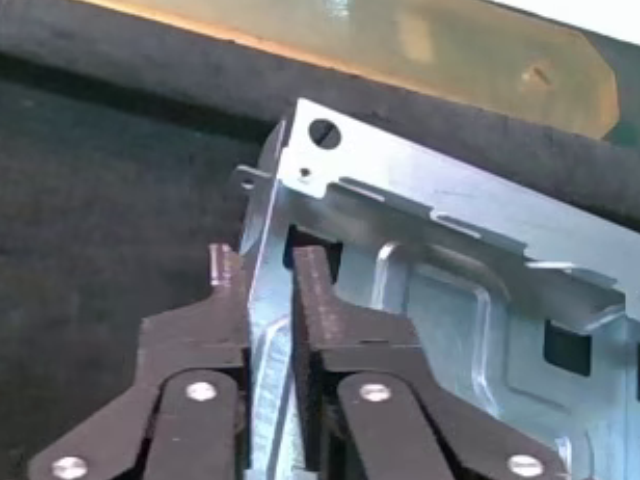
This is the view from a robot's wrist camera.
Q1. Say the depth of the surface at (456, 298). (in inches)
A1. 8.6in

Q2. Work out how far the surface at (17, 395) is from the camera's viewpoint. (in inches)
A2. 7.1in

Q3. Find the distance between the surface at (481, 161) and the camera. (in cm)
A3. 25.0cm

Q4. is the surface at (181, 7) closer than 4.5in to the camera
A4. no

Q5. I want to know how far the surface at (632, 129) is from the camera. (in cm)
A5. 28.7cm

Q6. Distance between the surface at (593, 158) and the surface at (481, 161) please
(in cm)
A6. 3.8cm

